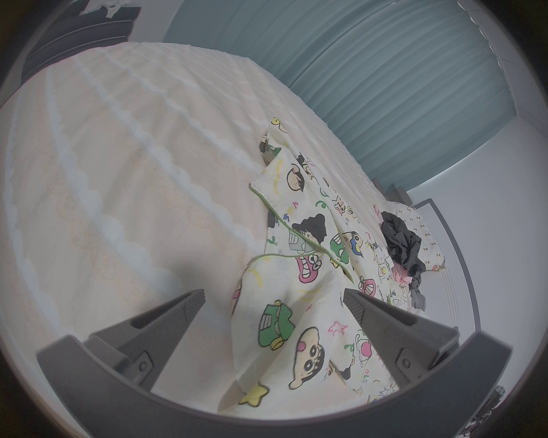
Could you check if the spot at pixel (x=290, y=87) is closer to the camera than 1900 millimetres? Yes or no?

Yes.

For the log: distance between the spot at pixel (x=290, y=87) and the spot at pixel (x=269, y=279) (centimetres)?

151 centimetres.

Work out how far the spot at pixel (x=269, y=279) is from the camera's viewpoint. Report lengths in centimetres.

12 centimetres.

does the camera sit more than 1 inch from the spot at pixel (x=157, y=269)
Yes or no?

Yes.

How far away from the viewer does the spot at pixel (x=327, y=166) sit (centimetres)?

42 centimetres.

